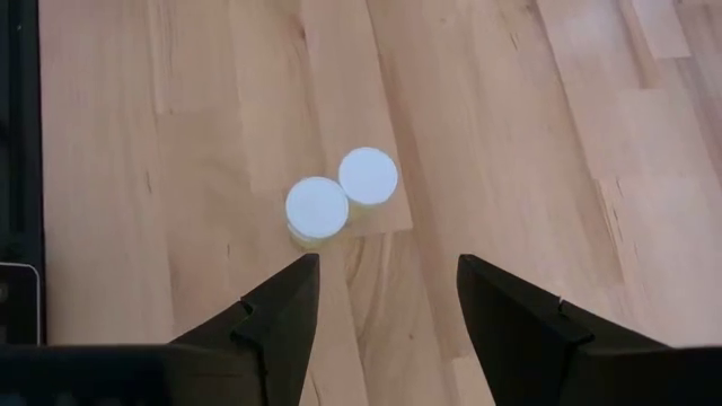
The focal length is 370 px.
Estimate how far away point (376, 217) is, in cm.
22.4
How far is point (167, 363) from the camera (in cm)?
3.4
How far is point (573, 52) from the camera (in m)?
0.285
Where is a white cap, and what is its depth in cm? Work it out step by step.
Location: (367, 169)
Edge pixels: (339, 177), (397, 177)
Size in the image = 397 − 339 = 58 px
Actual size ≈ 2.6 cm
Distance from the camera = focal length × actual size / size in the image = 370 × 2.6 / 58 = 16.6 cm
